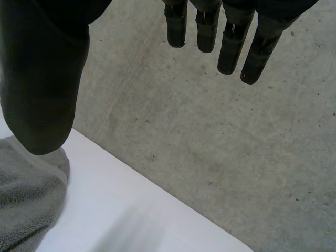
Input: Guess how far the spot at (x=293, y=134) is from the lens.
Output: 57.9 centimetres.
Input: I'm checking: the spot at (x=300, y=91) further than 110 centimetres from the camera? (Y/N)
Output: N.
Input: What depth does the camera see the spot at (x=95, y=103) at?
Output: 71.2 centimetres.
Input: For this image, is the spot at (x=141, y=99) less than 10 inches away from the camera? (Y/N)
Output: N.
